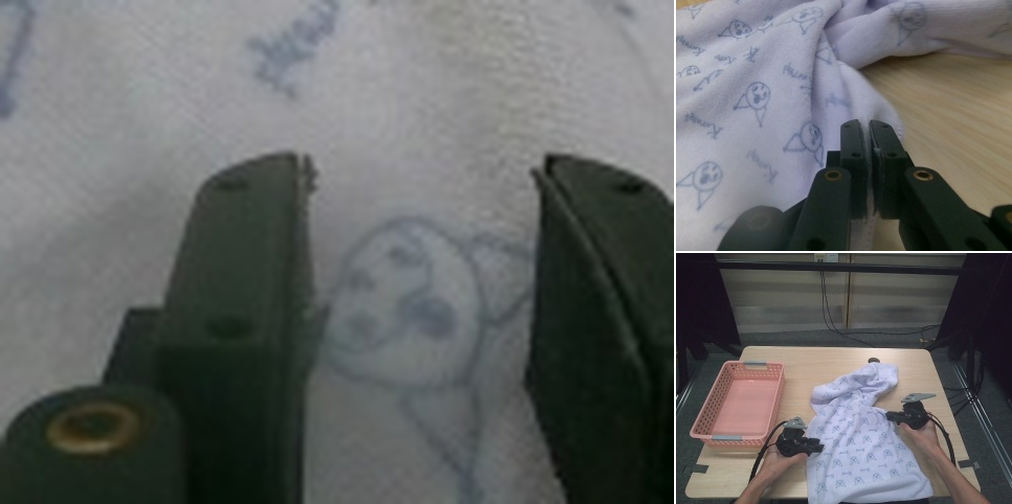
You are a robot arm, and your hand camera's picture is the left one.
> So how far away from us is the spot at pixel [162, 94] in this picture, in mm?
Roughly 112 mm.
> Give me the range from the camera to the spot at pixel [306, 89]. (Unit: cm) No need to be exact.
The spot at pixel [306, 89] sits about 12 cm away.
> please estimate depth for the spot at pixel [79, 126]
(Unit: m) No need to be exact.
It's about 0.10 m away.
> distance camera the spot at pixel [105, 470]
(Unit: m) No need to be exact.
0.07 m from the camera.
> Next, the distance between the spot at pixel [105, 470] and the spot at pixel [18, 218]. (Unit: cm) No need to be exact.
About 4 cm apart.
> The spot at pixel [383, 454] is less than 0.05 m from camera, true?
Nope
